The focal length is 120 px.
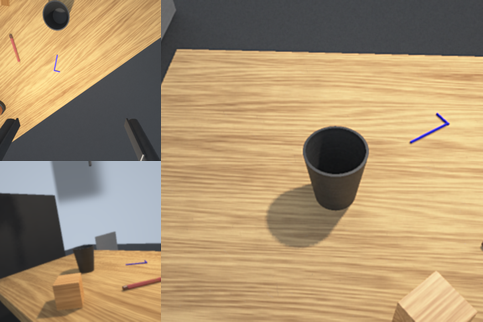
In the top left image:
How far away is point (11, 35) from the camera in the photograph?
1.420ft

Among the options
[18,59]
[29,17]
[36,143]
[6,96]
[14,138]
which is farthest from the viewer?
[36,143]

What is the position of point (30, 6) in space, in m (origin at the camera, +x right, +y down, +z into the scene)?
(-0.164, -0.241, 0.399)

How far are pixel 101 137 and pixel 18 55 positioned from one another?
185.1 centimetres

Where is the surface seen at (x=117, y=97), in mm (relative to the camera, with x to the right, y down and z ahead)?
(476, 217, 1586)

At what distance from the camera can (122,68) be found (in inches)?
55.16

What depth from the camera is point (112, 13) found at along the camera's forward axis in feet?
1.36

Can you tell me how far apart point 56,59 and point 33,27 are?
0.449ft

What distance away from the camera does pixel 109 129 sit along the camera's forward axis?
1858 mm

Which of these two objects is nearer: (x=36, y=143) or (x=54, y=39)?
(x=54, y=39)

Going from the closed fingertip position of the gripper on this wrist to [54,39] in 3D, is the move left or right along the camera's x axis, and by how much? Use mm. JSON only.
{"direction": "left", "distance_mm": 88}

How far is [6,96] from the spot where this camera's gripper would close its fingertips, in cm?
55.3

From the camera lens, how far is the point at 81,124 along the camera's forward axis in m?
1.80

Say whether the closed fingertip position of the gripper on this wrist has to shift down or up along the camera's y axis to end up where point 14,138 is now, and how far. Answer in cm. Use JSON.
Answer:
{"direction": "down", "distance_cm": 28.8}

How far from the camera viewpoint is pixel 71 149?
6.778ft

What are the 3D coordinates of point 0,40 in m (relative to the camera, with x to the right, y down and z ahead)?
(-0.290, -0.143, 0.447)

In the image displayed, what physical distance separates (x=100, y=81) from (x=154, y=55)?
647mm

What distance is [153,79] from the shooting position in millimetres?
1482

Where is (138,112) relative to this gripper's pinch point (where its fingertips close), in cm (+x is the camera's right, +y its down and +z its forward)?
(81.0, 40.3, 159.7)

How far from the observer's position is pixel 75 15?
0.41 meters

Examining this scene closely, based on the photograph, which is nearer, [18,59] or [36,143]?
[18,59]

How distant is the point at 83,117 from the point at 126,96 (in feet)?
2.15

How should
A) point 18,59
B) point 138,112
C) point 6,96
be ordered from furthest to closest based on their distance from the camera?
1. point 138,112
2. point 6,96
3. point 18,59

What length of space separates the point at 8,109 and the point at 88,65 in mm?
437

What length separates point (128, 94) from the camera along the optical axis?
1.57m

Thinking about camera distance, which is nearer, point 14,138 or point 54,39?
point 54,39

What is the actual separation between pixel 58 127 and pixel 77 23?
167.5cm
